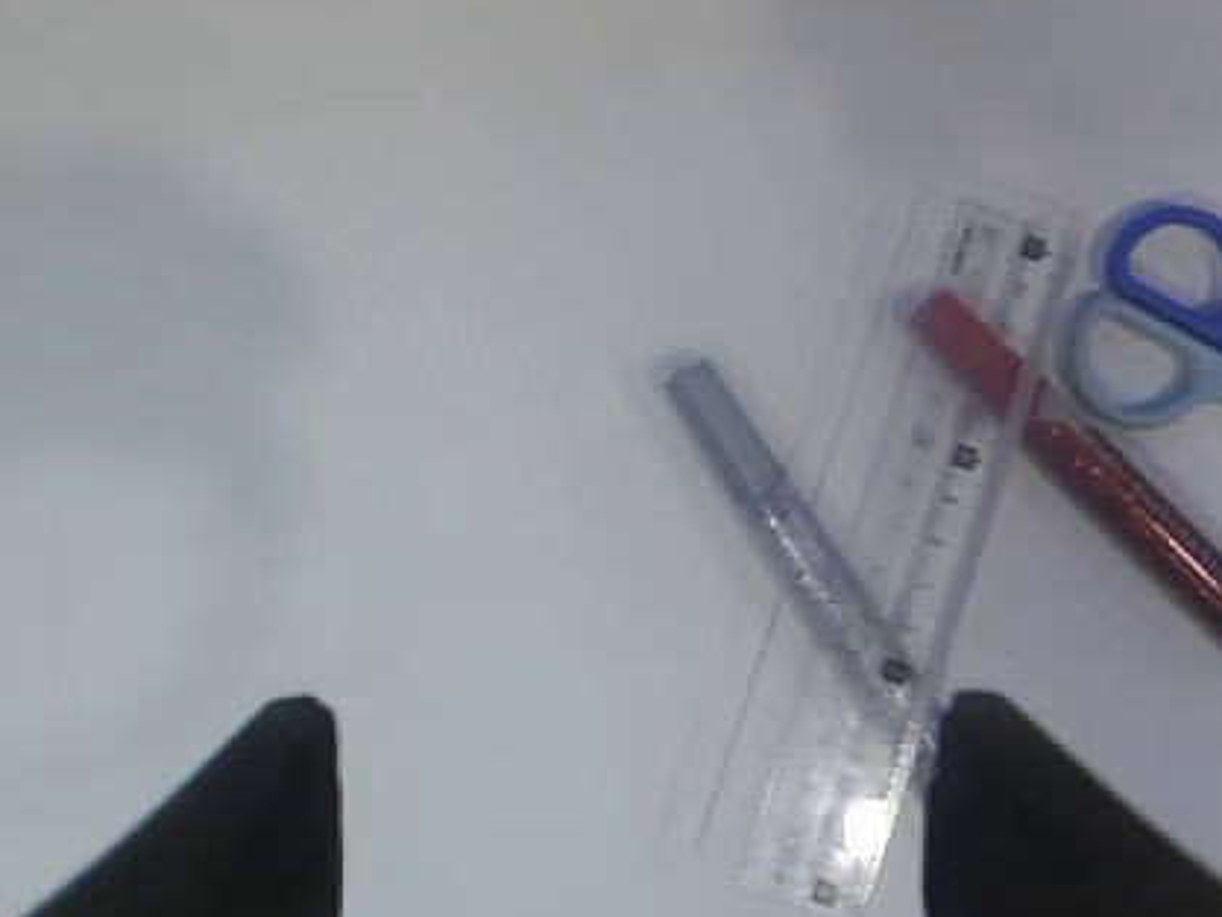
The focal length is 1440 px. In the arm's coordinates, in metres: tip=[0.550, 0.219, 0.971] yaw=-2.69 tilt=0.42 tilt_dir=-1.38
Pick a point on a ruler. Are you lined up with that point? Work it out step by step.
Ruler: pixel (883, 555)
Going straight down, the gripper lands at: (519, 588)
Error right in the picture ≈ 0.083 m
Error up in the picture ≈ 0.008 m
Picture right, in the arm's axes = (cos(yaw), sin(yaw)) = (cos(-2.69), sin(-2.69)) = (-0.900, -0.436)
Picture up, in the arm's axes = (-sin(yaw), cos(yaw)) = (0.436, -0.900)
Move = error right * picture right + error up * picture up = 0.083 * (-0.900, -0.436) + 0.008 * (0.436, -0.900) = (-0.071, -0.043) m
New position = tip + move = (0.550, 0.219) + (-0.071, -0.043) = (0.479, 0.176) m
Distance to move = sqrt((-0.071)^2 + (-0.043)^2) = 0.083 m
Lined up (within 0.02 m)? 0.083 >= 0.02, so no
